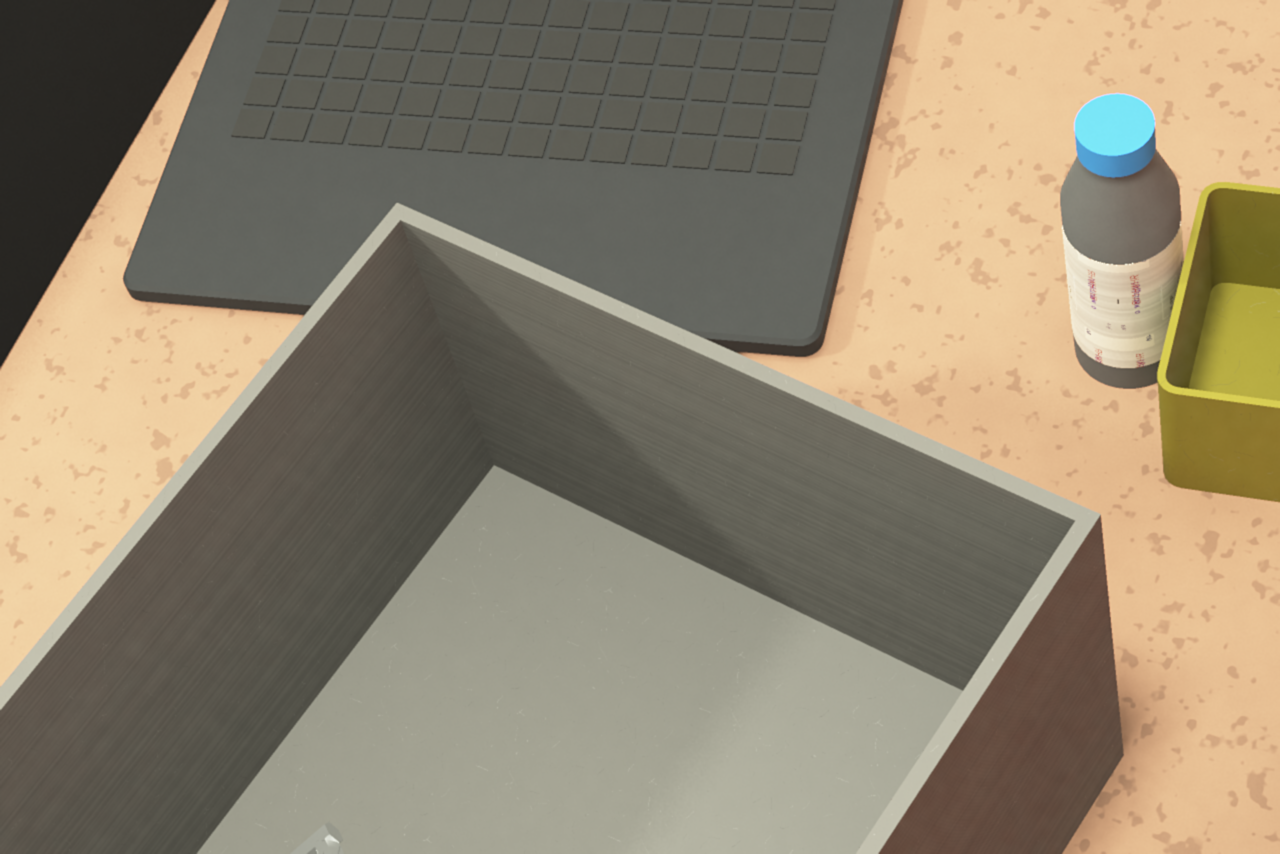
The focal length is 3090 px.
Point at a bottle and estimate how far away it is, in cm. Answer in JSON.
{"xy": [1120, 242], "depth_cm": 118.1}
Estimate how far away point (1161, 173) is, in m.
1.175
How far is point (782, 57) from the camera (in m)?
1.379
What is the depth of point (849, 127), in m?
1.349
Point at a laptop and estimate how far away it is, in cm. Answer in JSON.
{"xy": [532, 151], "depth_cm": 137.2}
